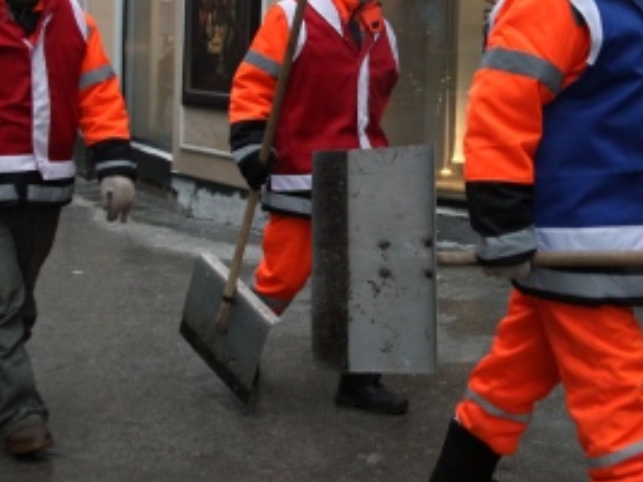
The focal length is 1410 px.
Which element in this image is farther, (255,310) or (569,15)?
(255,310)

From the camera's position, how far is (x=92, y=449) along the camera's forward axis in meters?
4.85

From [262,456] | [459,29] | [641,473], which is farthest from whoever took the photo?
[459,29]

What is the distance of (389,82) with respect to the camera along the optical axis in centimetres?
562

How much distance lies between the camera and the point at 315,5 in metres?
5.39

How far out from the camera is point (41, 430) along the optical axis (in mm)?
4711

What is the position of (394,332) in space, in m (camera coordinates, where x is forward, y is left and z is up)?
(3.79, -0.20, -0.24)

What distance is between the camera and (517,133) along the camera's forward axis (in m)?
3.34

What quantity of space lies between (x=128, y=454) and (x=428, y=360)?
1415mm

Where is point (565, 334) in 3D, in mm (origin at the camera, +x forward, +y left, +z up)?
(3489, -605, -234)

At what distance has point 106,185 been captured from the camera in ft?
16.6

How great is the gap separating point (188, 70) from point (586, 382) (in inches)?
327

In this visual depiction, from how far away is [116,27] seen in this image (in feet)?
47.4

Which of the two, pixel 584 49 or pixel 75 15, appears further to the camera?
pixel 75 15

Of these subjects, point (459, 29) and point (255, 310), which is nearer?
point (255, 310)

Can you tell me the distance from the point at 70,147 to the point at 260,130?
0.68 meters

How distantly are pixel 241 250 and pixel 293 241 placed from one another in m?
0.38

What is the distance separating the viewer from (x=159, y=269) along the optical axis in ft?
27.9

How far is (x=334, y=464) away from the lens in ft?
15.2

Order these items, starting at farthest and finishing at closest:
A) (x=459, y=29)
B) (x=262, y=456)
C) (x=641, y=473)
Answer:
(x=459, y=29) > (x=262, y=456) > (x=641, y=473)

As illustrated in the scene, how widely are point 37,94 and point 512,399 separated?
6.85 feet

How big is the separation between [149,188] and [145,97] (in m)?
1.35

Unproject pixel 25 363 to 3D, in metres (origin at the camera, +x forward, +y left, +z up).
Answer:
(4.82, 0.97, -0.40)
